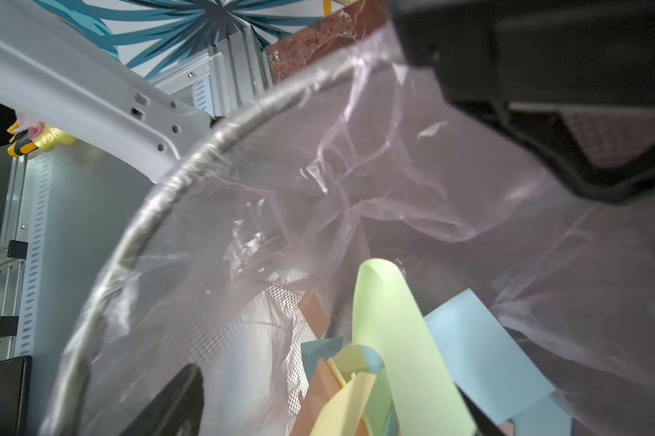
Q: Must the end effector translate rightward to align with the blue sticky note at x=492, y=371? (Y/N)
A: Y
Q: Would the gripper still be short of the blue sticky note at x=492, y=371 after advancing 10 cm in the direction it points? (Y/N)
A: N
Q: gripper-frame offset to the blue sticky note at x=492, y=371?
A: 11.6 cm right, then 7.8 cm down, then 6.1 cm forward
